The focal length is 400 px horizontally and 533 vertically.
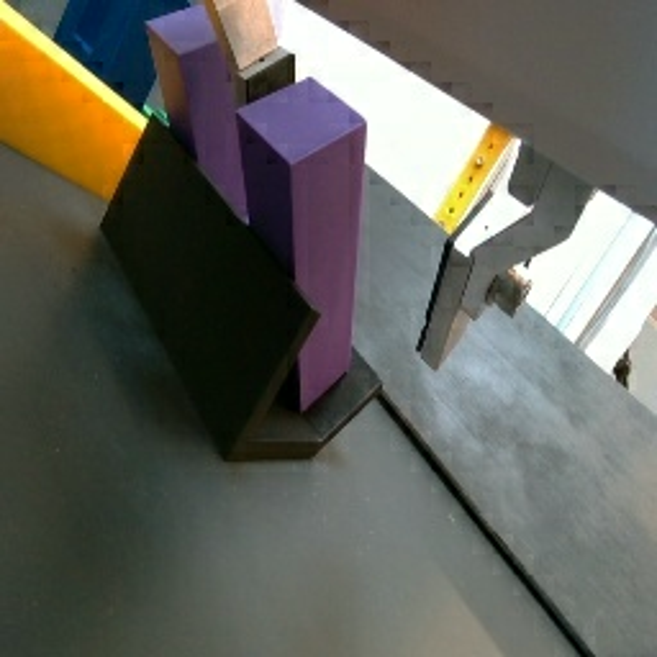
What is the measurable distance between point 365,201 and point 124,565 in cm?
45.7

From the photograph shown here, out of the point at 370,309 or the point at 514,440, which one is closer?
the point at 514,440

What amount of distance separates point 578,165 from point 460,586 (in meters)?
0.18

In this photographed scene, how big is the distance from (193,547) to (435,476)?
25.2 centimetres

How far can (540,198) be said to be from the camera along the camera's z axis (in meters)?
0.09

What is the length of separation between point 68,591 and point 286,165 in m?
0.09

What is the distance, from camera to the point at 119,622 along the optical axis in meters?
0.07

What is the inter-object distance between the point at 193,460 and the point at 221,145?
105 millimetres

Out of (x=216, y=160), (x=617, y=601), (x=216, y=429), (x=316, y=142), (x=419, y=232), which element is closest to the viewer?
(x=316, y=142)

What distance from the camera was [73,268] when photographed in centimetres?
15.0

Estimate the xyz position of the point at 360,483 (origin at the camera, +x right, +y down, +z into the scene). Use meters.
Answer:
(0.020, 0.057, 0.202)

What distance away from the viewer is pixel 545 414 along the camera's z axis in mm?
355

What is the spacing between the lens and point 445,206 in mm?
537

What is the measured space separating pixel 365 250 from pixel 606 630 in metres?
0.32

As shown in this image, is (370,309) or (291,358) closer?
(291,358)

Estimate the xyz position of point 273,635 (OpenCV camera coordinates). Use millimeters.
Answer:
(-12, 56, 98)

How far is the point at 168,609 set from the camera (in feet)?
0.27

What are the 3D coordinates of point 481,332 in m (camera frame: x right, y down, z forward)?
(0.160, 0.001, 0.401)

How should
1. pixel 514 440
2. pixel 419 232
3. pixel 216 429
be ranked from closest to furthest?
pixel 216 429 < pixel 514 440 < pixel 419 232

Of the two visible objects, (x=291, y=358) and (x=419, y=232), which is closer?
(x=291, y=358)

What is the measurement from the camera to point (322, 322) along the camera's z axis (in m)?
0.16

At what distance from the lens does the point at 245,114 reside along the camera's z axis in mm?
125

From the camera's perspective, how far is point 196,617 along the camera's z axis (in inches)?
3.41
